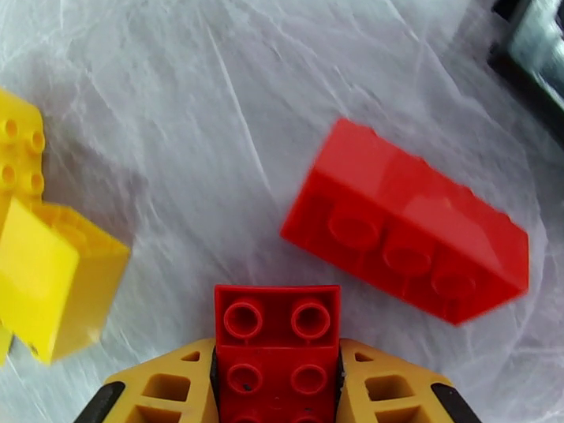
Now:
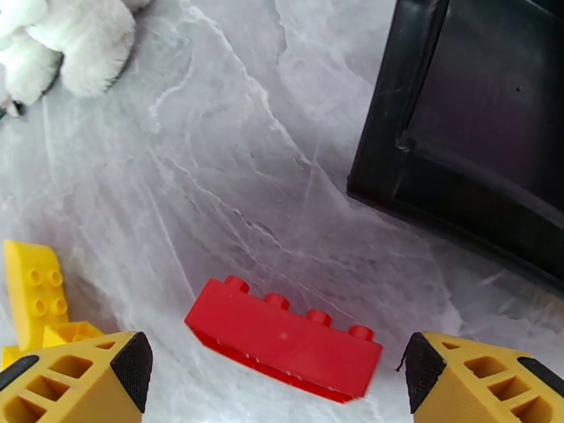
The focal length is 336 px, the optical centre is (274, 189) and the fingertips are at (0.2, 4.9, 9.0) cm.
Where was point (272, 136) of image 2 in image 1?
[377, 5]
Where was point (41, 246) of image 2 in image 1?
[23, 101]
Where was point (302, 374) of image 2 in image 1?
[472, 254]
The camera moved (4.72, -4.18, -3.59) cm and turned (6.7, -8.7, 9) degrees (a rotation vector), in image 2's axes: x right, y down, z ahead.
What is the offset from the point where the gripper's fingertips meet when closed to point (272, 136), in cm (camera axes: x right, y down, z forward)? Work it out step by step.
In image 1: (377, 5)
Lens distortion: too large to triangulate
Estimated depth ~ 14.7 cm
Right of the camera = (x - centre x) * depth / focal length = (272 - 274) * 14.7 / 336 = -0.1 cm
Down from the camera = (y - centre y) * depth / focal length = (136 - 189) * 14.7 / 336 = -2.3 cm
From the fingertips = (right, down, depth) - fingertips = (-0.1, -2.3, 14.7) - (0.2, 4.9, 9.0) = (-0.3, -7.2, 5.7) cm
Between the fingers? no
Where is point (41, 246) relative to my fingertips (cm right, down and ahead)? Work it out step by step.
In image 1: (23, 101)
Lens distortion: too large to triangulate
Estimated depth ~ 15.4 cm
Right of the camera ~ -13.5 cm
Down from the camera ~ 3.3 cm
From the fingertips = (right, down, depth) - fingertips = (-13.5, 3.3, 15.4) - (0.2, 4.9, 9.0) = (-13.7, -1.6, 6.4) cm
Between the fingers? no
